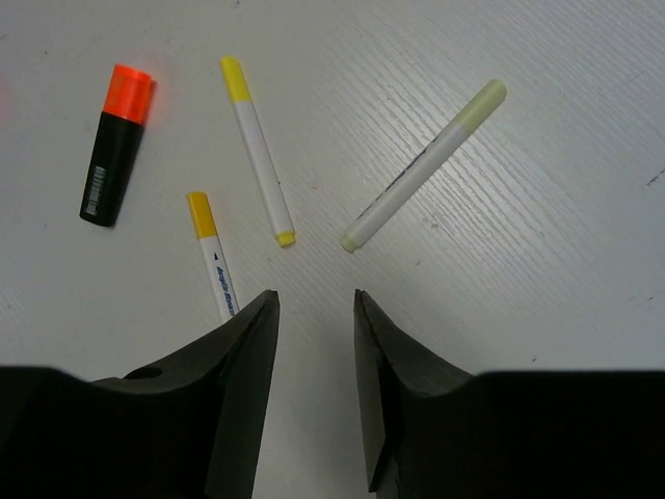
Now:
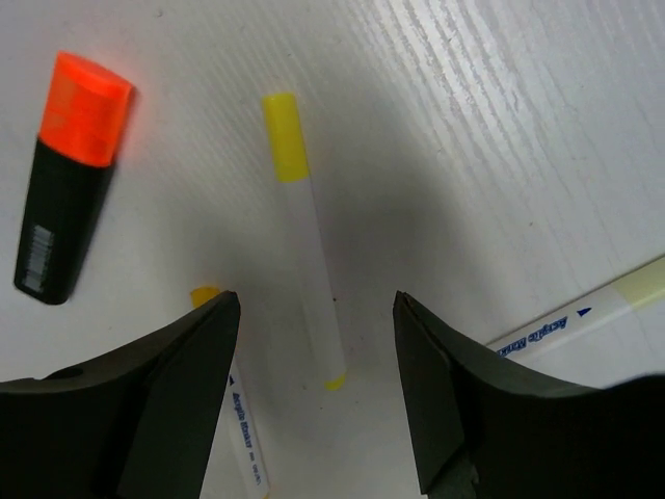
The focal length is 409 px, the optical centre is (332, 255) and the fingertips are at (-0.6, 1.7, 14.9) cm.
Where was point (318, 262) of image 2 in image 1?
[265, 156]
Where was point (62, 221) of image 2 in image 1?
[112, 160]
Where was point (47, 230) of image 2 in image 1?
[102, 167]
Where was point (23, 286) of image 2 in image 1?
[85, 213]
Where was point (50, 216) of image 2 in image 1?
[105, 157]
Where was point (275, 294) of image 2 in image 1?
[241, 187]
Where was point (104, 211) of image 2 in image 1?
[137, 158]
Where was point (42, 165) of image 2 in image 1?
[104, 124]
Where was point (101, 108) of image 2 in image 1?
[137, 88]
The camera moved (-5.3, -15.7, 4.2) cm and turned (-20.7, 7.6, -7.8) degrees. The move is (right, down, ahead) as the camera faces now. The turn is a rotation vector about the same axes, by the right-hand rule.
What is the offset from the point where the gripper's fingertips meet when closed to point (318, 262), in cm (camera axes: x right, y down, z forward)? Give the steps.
Match in image 1: (265, 156)
Lens distortion: small
With the camera's turn undone = (265, 156) rotated by (20.7, -7.6, 7.8) degrees = (218, -46)
Parallax in y = -46 - 262 = -308 px
Pixels from centre = -46 - 255 = -301 px
Depth = (focal length * move down - pixels from centre * move ahead) / parallax = (409 * (-15.7) - (-301) * 4.2) / (-308) = (-6421.3 - (-1264.2)) / (-308) = -5157.1 / (-308) = 16.7 cm
Right of the camera = (x - centre x) * depth / focal length = (318 - 332) * 16.7 / 409 = -0.6 cm
Down from the camera = (y - centre y) * depth / focal length = (262 - 255) * 16.7 / 409 = 0.3 cm
Offset = (right, down, depth) - fingertips = (-0.6, 0.3, 16.7) - (-0.6, 1.7, 14.9) = (0.0, -1.4, 1.8) cm
Would closing now pinch that exact spot? no
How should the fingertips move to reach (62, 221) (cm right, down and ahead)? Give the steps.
Match in image 1: (112, 160)
Lens distortion: small
With the camera's turn undone = (112, 160) rotated by (20.7, -7.6, 7.8) degrees = (13, -84)
Parallax in y = -84 - 221 = -305 px
Pixels from centre = -84 - 255 = -339 px
Depth = (focal length * move down - pixels from centre * move ahead) / parallax = (409 * (-15.7) - (-339) * 4.2) / (-305) = (-6421.3 - (-1423.8)) / (-305) = -4997.5 / (-305) = 16.4 cm
Right of the camera ~ -11.0 cm
Down from the camera ~ -1.4 cm
Offset = (right, down, depth) - fingertips = (-11.0, -1.4, 16.4) - (-0.6, 1.7, 14.9) = (-10.4, -3.1, 1.5) cm
Would closing now pinch that exact spot? no
